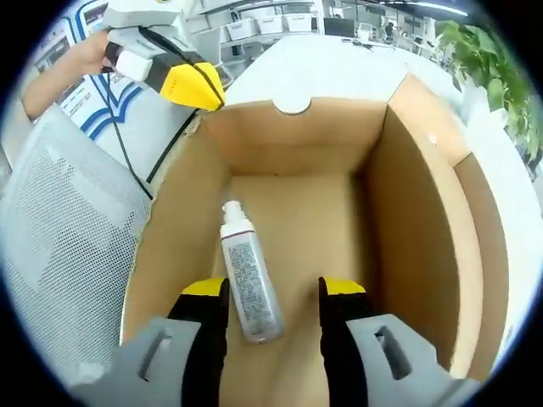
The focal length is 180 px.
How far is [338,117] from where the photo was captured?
11.7 centimetres

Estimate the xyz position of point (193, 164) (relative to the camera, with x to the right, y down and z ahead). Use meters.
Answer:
(-0.059, -0.027, 0.123)

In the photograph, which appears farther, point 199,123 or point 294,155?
point 294,155

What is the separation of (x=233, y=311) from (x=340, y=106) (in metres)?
0.177

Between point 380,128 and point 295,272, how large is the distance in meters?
0.136

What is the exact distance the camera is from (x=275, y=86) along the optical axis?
31.9 centimetres

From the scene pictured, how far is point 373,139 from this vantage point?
127mm

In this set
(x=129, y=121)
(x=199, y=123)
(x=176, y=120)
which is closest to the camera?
(x=199, y=123)

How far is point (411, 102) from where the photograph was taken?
9.3cm

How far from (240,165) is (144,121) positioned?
158.6 centimetres

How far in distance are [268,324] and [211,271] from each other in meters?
0.071

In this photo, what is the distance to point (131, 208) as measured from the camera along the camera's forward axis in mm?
187

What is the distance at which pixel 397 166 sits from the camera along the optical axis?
9.9 cm

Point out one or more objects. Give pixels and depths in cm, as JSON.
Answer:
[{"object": "small white squeeze tube", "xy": [249, 275], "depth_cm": 11.5}, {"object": "shoe box", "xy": [424, 220], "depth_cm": 7.0}]

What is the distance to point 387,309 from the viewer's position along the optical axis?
8.8cm

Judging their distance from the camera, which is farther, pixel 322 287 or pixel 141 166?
pixel 141 166

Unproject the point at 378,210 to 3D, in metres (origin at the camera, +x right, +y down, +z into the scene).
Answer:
(0.088, 0.008, 0.128)

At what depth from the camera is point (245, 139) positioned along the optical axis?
14.5 centimetres
